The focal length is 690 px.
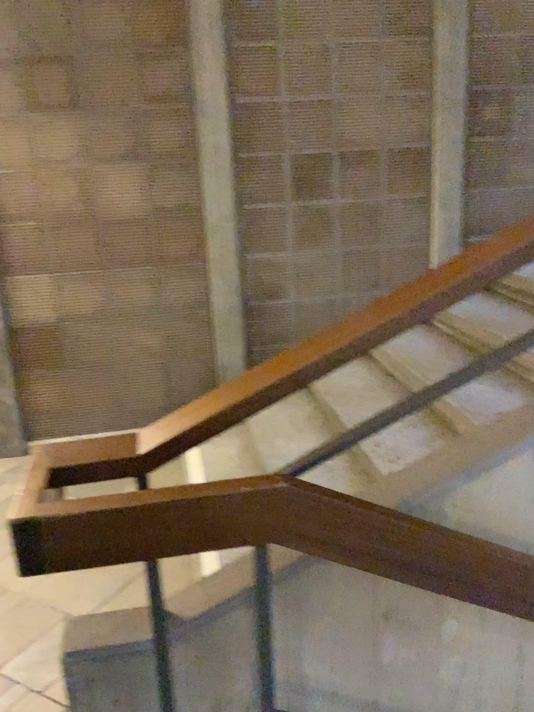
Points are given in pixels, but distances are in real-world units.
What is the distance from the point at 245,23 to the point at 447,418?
83.8 inches

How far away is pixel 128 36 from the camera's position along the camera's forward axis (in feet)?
10.6

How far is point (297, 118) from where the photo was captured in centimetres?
347

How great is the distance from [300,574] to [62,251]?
8.07 ft

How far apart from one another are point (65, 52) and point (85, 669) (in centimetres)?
276

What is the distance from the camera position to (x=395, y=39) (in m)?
3.44

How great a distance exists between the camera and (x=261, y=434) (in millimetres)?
2950

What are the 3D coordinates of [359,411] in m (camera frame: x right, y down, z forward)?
(0.38, 0.23, 2.86)

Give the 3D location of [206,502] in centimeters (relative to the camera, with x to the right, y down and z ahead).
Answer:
(-11, 25, 120)

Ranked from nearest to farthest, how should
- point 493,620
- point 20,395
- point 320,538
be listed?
point 320,538, point 493,620, point 20,395

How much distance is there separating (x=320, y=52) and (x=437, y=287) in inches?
96.8

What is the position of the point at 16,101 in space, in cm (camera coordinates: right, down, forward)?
(-117, -119, 324)

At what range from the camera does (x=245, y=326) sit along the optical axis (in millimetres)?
3728

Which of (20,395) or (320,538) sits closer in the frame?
(320,538)

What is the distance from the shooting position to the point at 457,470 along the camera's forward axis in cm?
150

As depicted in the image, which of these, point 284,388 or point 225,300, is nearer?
point 284,388

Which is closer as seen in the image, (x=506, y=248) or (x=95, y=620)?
(x=506, y=248)

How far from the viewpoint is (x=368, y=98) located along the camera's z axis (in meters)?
3.51

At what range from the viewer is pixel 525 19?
348 cm

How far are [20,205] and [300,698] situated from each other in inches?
105

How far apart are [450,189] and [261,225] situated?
40.0 inches

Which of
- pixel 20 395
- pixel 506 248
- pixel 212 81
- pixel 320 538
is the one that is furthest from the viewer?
pixel 20 395

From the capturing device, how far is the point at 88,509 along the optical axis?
1.19 metres
